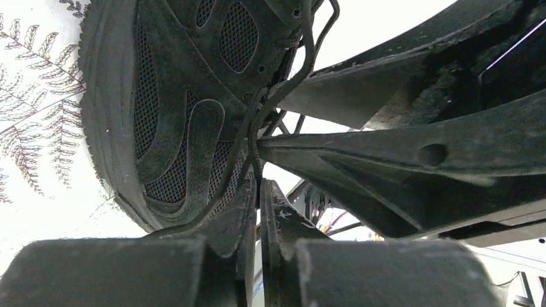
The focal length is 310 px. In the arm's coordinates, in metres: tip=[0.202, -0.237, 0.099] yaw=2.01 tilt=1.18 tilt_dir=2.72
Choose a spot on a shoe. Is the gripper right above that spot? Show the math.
Shoe: pixel (177, 81)
Spot straight below the gripper: (261, 185)
Offset right in the picture: about -0.012 m
Offset up in the picture: about 0.050 m
Picture right, in the arm's axes = (cos(yaw), sin(yaw)) = (cos(2.01), sin(2.01)) = (-0.425, 0.905)
Picture up, in the arm's axes = (-sin(yaw), cos(yaw)) = (-0.905, -0.425)
Move = offset right * picture right + offset up * picture up = -0.012 * (-0.425, 0.905) + 0.050 * (-0.905, -0.425) = (-0.040, -0.032) m
New position = tip + move = (0.202, -0.237) + (-0.040, -0.032) = (0.162, -0.269) m
Length of the move = sqrt((-0.040)^2 + (-0.032)^2) = 0.051 m
Lined up (within 0.02 m)? 0.051 >= 0.02, so no
